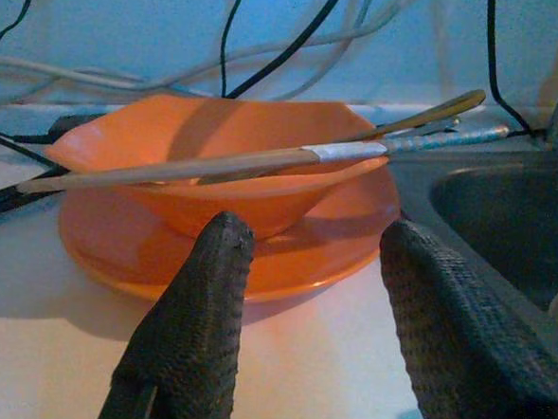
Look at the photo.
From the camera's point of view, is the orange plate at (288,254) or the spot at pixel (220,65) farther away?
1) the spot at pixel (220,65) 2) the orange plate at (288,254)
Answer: 1
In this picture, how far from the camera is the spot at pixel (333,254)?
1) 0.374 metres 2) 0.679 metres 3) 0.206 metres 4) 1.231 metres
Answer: 3
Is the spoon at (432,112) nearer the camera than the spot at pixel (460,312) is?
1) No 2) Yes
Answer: 1
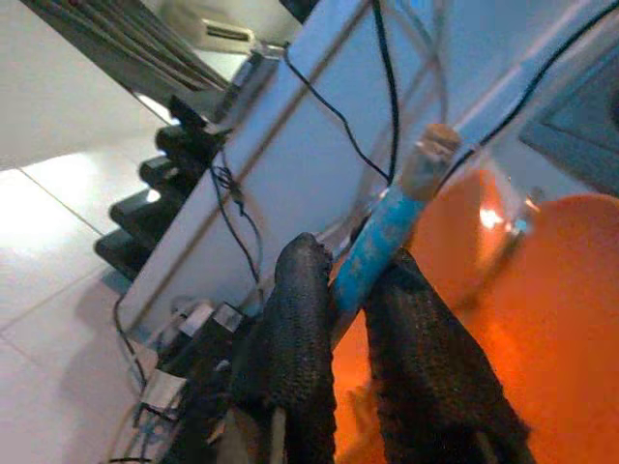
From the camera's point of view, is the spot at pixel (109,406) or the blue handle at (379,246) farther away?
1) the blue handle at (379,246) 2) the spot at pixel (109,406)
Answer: 2
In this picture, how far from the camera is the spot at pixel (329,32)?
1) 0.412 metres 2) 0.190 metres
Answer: 1
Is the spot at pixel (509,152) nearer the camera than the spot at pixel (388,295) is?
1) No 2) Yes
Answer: 1
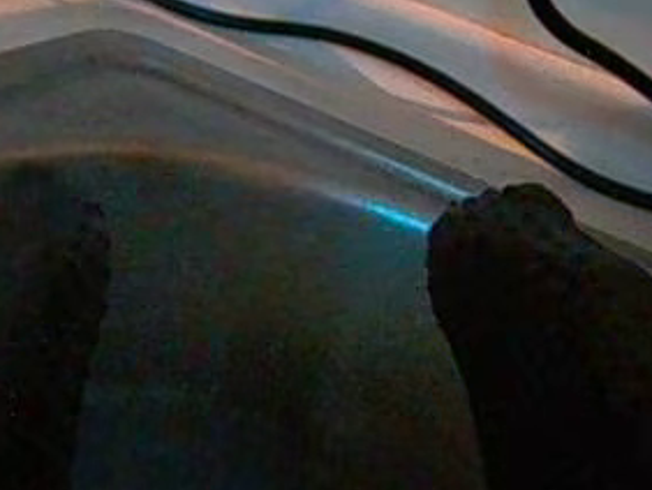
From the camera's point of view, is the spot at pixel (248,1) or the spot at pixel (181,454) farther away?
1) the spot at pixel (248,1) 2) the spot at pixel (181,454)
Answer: 1
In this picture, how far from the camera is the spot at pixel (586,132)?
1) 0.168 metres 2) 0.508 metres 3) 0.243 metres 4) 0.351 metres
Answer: 4
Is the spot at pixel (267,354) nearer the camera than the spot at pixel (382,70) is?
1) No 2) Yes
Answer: 2
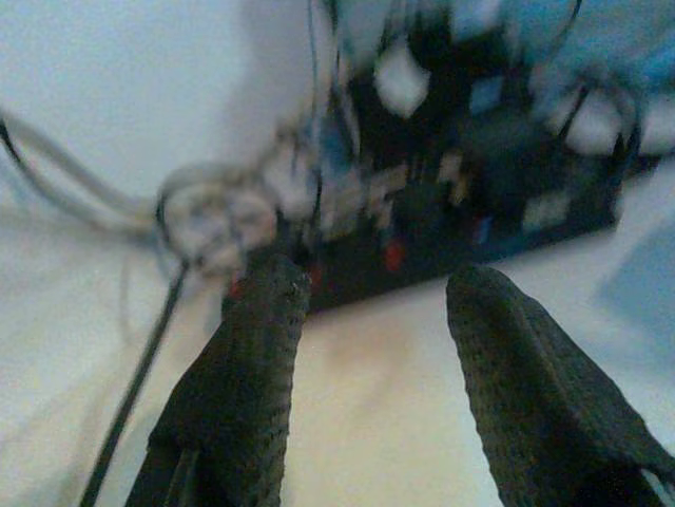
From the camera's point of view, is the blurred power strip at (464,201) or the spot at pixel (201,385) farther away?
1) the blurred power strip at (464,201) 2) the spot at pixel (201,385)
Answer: 1
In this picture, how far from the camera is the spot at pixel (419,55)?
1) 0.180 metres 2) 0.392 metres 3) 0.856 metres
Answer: 2
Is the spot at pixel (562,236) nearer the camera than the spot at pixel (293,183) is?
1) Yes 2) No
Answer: 1
